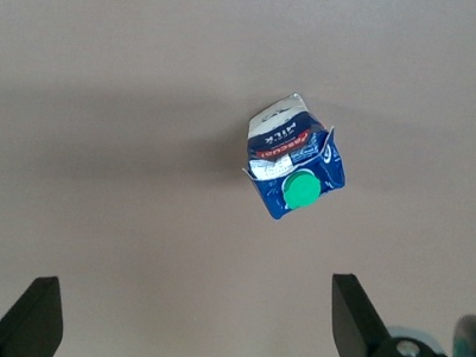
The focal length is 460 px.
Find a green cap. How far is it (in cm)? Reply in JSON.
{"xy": [302, 187], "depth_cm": 39.7}
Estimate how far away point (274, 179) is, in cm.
39.8
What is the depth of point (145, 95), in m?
0.598
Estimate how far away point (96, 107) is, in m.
0.605
